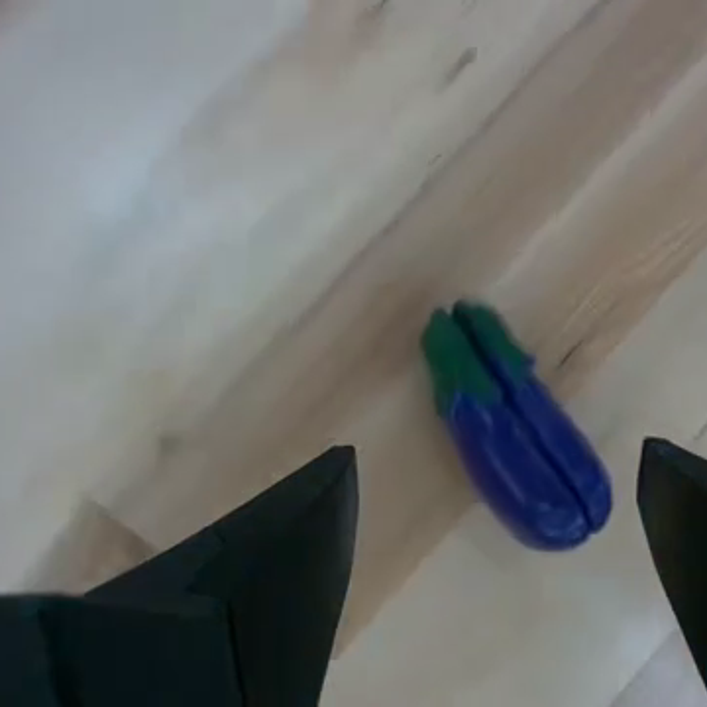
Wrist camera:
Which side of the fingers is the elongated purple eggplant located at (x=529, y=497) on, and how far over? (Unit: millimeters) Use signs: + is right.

+14

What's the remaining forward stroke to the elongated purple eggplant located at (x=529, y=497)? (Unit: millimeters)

50

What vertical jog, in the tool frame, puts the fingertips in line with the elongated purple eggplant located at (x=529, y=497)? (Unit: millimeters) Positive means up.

-36

